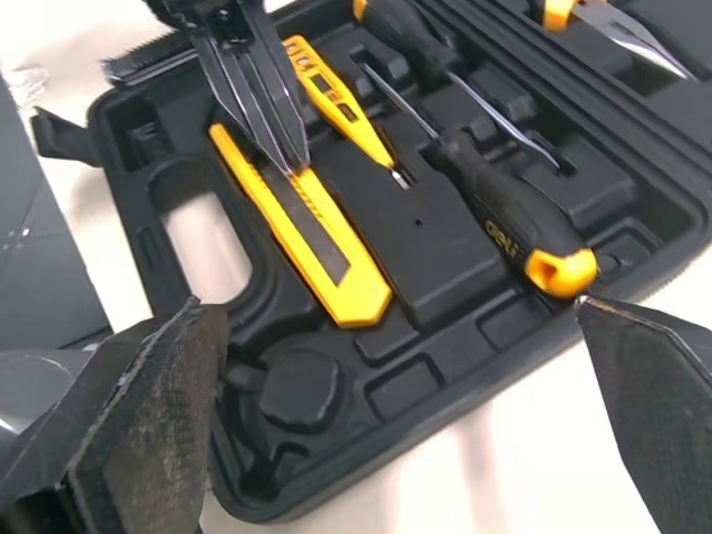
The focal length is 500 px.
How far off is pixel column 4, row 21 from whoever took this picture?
0.395 m.
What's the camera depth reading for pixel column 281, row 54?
0.209 m.
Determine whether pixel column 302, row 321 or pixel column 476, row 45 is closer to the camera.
Pixel column 302, row 321.
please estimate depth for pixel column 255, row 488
0.155 m.
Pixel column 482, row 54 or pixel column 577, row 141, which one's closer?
Pixel column 577, row 141.
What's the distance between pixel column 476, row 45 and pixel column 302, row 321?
0.153 m.
